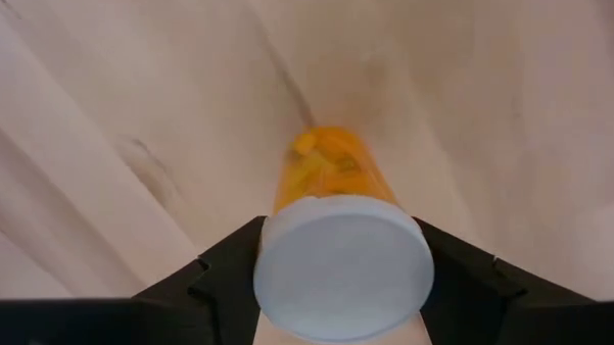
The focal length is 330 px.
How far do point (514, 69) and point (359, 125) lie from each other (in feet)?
0.228

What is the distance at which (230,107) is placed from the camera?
0.501 ft

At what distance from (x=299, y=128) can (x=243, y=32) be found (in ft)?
0.157

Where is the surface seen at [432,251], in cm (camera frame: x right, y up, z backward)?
(3.2, -2.0, -8.3)

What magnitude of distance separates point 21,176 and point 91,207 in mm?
37

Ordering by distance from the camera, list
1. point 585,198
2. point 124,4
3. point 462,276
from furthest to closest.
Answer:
1. point 585,198
2. point 124,4
3. point 462,276

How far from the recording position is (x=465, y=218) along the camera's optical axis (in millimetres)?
170

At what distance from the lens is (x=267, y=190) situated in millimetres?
169

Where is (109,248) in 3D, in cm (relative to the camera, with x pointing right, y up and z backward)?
(-11.3, -4.4, -18.9)

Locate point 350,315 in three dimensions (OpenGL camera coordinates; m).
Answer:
(0.011, -0.035, -0.081)

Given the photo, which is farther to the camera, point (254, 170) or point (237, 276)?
point (254, 170)

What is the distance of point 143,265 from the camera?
0.193 meters

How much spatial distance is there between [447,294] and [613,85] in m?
0.134

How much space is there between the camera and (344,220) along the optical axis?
0.233 feet

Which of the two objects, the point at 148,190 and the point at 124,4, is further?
the point at 148,190

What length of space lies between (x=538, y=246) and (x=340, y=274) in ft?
0.504

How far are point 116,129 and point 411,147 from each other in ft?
0.464

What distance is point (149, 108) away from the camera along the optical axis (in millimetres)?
155

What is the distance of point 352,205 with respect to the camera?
0.071 metres

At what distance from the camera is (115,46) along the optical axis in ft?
0.472

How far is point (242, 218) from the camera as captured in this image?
0.580 feet

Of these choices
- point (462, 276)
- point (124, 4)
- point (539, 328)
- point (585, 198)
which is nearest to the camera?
point (539, 328)

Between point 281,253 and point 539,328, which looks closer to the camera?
point 539,328
